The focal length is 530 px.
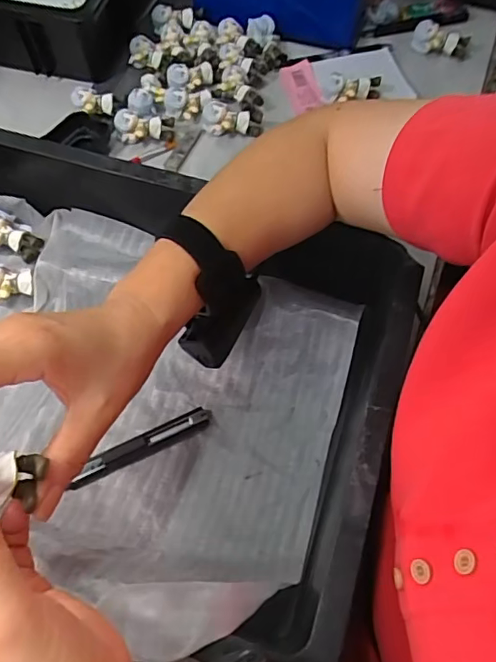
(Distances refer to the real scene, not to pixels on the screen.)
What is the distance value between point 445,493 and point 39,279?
0.372 metres

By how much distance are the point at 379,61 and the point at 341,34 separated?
0.232 ft

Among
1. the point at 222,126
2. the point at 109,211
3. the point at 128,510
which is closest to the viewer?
the point at 128,510

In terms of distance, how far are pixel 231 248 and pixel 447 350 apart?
15.2 centimetres

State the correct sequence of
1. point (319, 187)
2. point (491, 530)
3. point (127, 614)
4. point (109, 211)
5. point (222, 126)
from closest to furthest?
1. point (491, 530)
2. point (127, 614)
3. point (319, 187)
4. point (109, 211)
5. point (222, 126)

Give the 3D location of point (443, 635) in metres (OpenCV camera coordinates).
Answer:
(0.092, 0.143, 0.248)

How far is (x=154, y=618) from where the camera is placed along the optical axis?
270mm

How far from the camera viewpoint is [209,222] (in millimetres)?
348

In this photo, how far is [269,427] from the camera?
1.384 feet

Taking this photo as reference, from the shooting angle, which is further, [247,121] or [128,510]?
[247,121]

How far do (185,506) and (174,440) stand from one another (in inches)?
2.11

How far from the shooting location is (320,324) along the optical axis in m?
0.414

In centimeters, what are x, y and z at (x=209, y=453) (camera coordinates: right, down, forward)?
(-3.0, 9.6, 41.4)

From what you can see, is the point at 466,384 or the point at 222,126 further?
the point at 222,126

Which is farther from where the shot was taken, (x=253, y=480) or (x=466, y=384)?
(x=253, y=480)

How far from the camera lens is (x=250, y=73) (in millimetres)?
581

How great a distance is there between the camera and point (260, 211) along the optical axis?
342 mm

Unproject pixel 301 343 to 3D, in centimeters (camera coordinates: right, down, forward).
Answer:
(4.3, 1.0, 42.1)

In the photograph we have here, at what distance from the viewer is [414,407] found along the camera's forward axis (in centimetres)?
29.1

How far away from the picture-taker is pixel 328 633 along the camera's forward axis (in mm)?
274

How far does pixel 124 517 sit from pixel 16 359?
0.621 ft

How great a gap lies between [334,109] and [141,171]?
0.170m

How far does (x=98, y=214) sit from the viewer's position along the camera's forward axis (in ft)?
1.603
